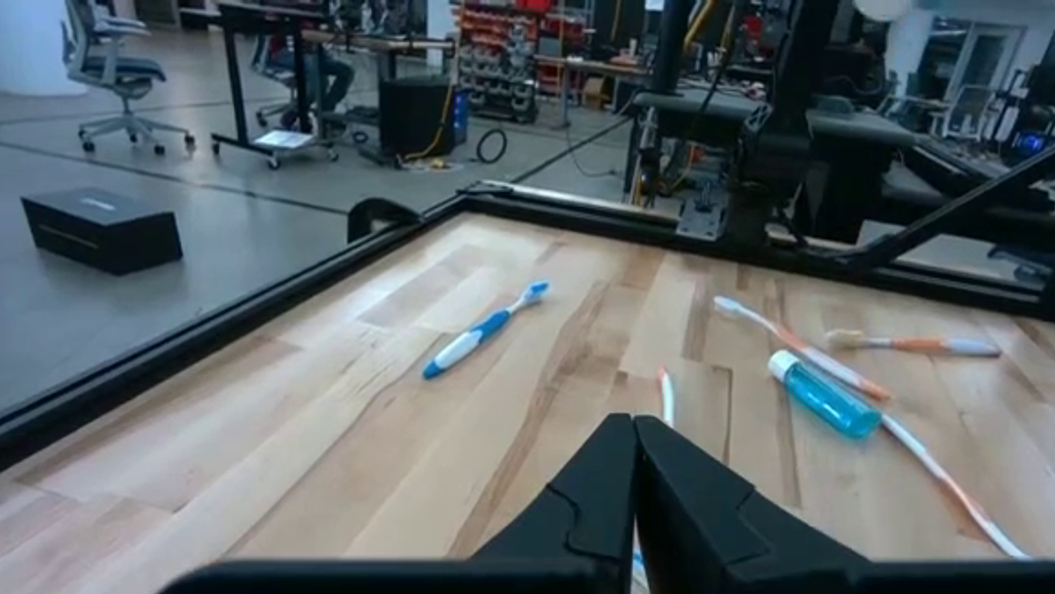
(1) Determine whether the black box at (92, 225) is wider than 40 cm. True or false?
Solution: False.
